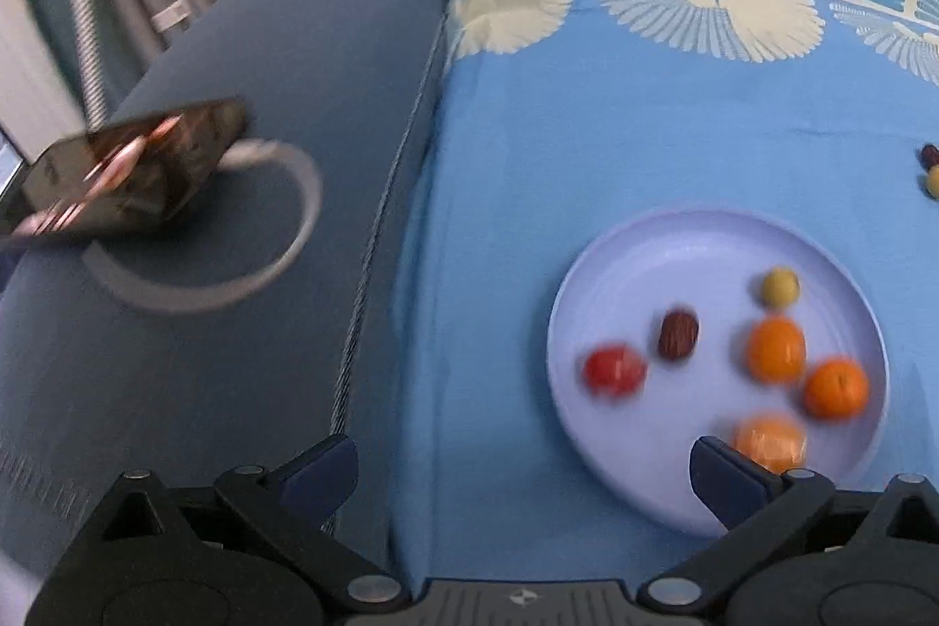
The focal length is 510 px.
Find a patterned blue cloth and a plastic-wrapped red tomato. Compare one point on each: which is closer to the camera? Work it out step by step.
Patterned blue cloth: at (784, 84), depth ≈ 41.4 cm
Plastic-wrapped red tomato: at (613, 370), depth ≈ 25.8 cm
Compare the depths: 25.8 < 41.4
Closer to the camera: plastic-wrapped red tomato
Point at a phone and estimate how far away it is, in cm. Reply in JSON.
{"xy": [128, 178], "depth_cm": 16.6}
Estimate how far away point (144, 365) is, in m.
0.15
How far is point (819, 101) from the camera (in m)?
0.40
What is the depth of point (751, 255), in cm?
30.7
